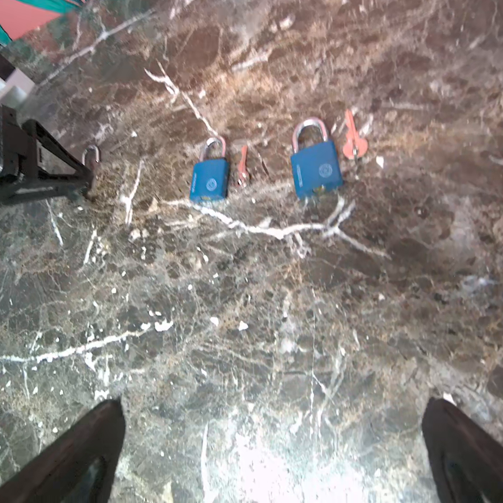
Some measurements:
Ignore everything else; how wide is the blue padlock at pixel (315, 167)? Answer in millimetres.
The blue padlock at pixel (315, 167) has a width of 37 mm.
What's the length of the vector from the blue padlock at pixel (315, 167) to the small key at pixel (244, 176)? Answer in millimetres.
The vector from the blue padlock at pixel (315, 167) to the small key at pixel (244, 176) has a length of 74 mm.
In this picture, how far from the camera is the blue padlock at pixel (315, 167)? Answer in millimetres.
The z-distance from the camera to the blue padlock at pixel (315, 167) is 238 mm.
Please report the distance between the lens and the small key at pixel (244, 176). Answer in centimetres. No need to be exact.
The distance between the lens and the small key at pixel (244, 176) is 28 cm.
